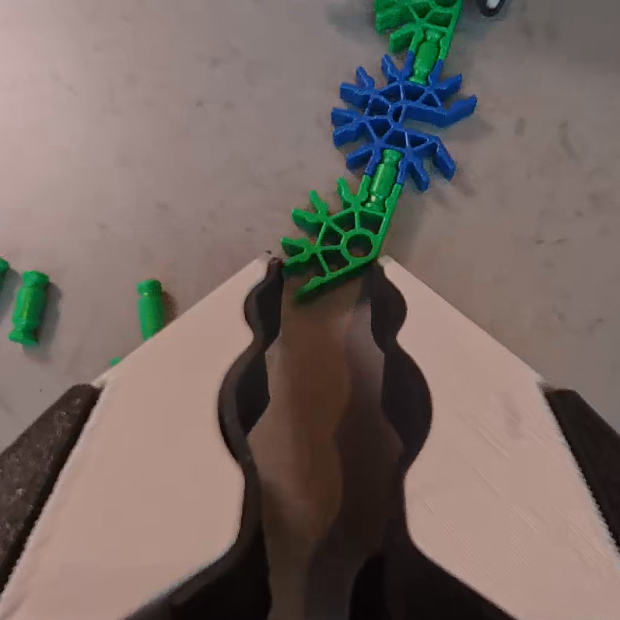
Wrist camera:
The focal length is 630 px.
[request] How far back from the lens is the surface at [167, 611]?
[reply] 6.4 cm or so.
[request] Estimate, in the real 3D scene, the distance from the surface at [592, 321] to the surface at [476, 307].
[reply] I'd say 2.8 cm.
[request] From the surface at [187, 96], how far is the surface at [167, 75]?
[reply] 0.9 cm
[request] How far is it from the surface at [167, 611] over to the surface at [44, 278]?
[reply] roughly 11.1 cm
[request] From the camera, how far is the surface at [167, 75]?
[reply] Depth: 17.7 cm.
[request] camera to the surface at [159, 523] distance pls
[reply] Somewhere near 7.4 cm.
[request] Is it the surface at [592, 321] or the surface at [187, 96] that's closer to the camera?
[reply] The surface at [592, 321] is the nearer one.
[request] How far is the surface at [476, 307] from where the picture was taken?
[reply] Somewhere near 15.2 cm.
